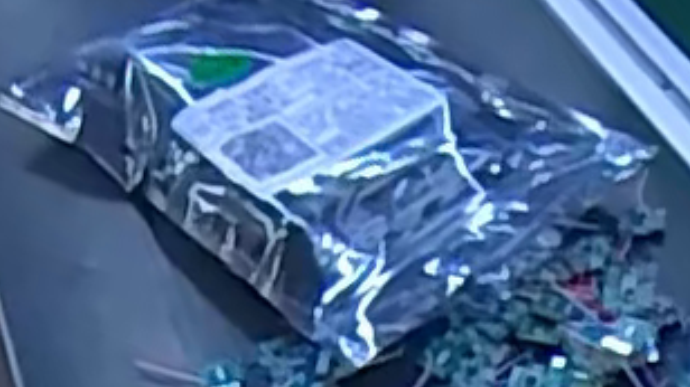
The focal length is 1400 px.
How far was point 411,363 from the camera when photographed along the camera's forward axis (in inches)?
21.68

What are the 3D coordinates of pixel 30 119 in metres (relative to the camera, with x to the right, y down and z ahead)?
(-0.144, -0.034, 0.656)

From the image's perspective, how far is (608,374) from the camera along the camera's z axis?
524 millimetres

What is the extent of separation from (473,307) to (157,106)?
176 mm

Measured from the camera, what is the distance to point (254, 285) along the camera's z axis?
1.847 feet

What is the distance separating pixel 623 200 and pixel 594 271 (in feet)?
0.148

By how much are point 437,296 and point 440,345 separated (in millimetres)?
21

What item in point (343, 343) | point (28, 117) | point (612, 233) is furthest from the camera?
point (28, 117)

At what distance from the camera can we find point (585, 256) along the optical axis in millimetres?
571

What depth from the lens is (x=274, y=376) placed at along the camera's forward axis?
55.4 centimetres

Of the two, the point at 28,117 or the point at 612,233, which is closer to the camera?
the point at 612,233

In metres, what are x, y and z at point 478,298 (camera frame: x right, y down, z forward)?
(0.053, 0.042, 0.553)

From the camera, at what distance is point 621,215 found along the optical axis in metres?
0.593

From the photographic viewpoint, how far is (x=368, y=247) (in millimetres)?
569

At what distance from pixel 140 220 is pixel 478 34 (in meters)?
0.281

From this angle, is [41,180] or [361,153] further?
[41,180]

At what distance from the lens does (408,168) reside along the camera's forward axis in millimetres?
576

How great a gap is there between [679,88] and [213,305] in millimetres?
257

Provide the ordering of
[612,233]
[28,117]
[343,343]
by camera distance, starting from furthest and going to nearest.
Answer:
[28,117], [612,233], [343,343]

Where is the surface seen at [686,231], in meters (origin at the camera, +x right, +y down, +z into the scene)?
(0.146, 0.016, 0.588)

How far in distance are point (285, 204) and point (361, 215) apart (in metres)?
0.032

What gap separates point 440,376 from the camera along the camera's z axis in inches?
21.25
